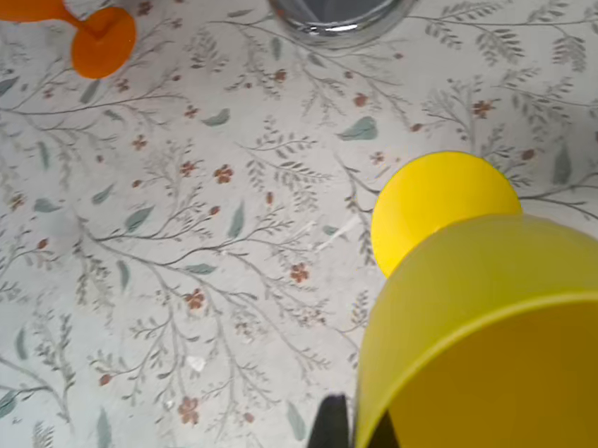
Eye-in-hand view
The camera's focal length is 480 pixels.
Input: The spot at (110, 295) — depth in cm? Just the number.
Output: 42.9
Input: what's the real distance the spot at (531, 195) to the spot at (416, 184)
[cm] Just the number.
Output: 14.4
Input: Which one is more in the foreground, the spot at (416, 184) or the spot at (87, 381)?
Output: spot at (416, 184)
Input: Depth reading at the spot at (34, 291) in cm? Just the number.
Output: 45.6
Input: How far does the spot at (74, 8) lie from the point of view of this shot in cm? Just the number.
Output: 50.7
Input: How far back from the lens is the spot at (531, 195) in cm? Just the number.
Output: 32.0
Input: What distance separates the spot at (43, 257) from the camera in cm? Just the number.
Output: 46.0
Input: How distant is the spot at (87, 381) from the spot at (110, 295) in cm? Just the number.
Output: 6.3
